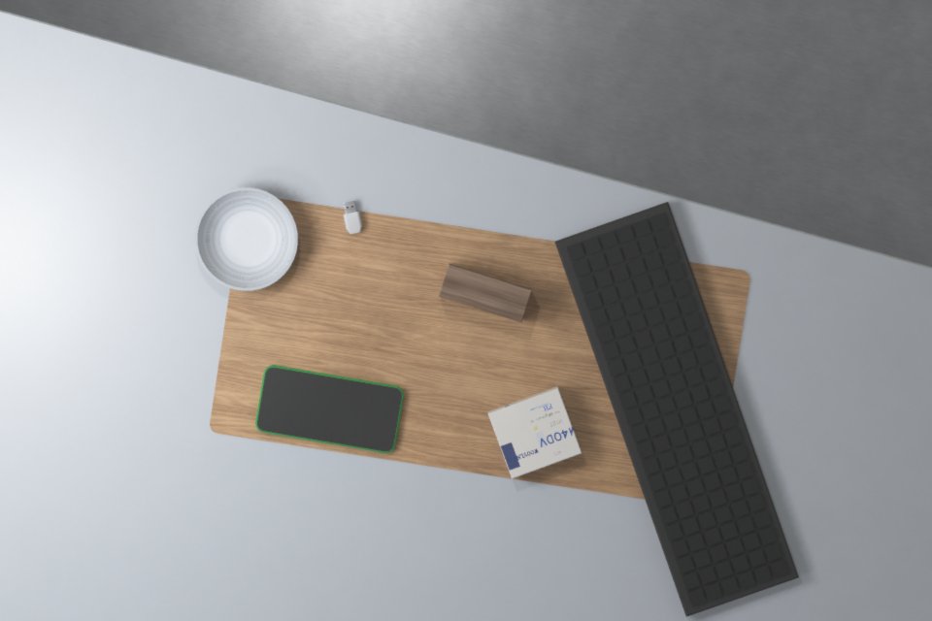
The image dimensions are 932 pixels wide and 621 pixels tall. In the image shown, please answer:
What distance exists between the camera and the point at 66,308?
2.75 metres

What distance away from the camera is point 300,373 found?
9.009ft

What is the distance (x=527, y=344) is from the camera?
275.3 cm

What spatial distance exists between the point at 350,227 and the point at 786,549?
0.59 meters

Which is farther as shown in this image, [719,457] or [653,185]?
[653,185]

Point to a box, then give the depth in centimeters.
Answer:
(534,432), 273.0 centimeters

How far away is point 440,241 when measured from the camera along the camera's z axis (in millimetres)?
2748

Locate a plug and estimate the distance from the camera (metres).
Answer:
(352, 218), 2.737 metres

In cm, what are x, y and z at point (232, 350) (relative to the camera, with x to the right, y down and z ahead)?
(-25.4, 4.4, 275.3)

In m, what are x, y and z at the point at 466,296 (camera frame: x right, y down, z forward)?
(0.001, -0.015, 2.704)

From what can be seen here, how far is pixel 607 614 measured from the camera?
2767 millimetres

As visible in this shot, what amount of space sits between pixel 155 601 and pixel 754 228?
0.77m

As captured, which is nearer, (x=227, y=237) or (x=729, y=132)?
(x=227, y=237)

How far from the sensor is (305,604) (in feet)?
9.08

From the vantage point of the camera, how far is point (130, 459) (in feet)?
9.05

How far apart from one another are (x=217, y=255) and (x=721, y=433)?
580 millimetres

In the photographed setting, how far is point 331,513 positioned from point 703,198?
0.91m

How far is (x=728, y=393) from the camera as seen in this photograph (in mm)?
2741
